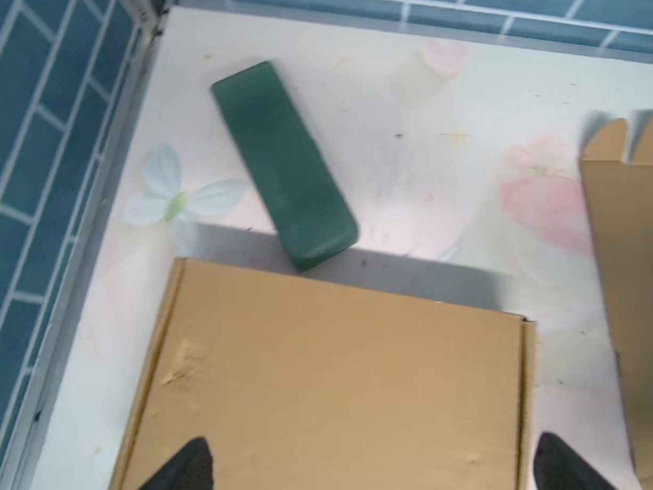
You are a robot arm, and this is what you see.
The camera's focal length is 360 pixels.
Increasing the gripper's distance from the folded box near (332, 393) requires a lateral move to the right.
the on-screen vertical direction for getting the folded box near (332, 393) to the dark green oblong case near (284, 165) is up
Relative to the dark green oblong case near (284, 165), the gripper is on the right.
